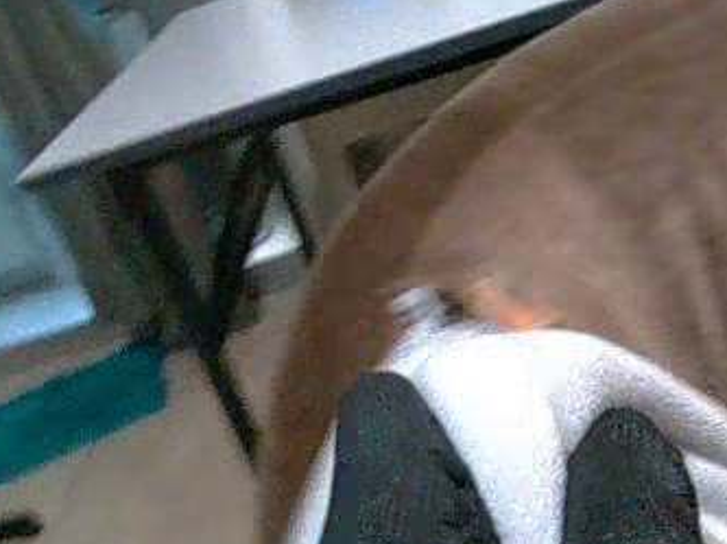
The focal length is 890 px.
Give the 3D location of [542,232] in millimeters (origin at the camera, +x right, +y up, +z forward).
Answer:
(107, 23, 524)

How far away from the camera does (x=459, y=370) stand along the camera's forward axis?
8.6cm

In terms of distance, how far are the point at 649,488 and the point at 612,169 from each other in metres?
0.500

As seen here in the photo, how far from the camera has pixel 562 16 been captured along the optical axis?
0.687 metres

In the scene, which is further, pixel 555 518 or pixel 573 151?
pixel 573 151

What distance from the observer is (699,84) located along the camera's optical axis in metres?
0.554

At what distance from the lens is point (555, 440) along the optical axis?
0.257 feet

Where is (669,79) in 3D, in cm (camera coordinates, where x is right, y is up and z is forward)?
(19.4, 12.1, 55.8)

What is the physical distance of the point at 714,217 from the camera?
54.0cm

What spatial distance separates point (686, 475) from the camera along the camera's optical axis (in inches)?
2.96

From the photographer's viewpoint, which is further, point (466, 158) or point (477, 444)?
point (466, 158)

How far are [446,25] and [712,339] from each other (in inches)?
13.76

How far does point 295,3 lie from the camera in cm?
105.2

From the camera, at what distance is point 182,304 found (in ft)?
2.827

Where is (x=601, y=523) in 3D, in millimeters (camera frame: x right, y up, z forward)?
(19, -20, 66)

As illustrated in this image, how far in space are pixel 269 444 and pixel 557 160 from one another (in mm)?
245

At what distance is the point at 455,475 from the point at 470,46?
663mm

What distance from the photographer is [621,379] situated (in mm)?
92

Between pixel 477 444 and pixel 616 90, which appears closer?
pixel 477 444

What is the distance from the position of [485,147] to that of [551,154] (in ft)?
0.134
